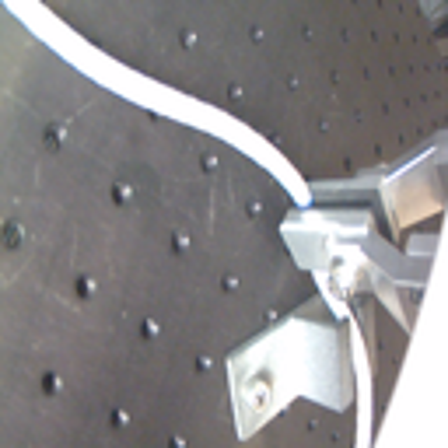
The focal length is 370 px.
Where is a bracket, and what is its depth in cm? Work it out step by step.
Location: (292, 376)
Edge pixels: (228, 383), (349, 347)
Apparent span = √((349 - 228)² + (383 - 347)²) = 126 px
Real span ≈ 4.8 cm
Distance from the camera = focal length · real span / apparent span = 370 · 4.8 / 126 = 14.1 cm
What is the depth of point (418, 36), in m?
0.248
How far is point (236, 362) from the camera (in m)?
0.137
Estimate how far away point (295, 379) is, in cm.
15.5
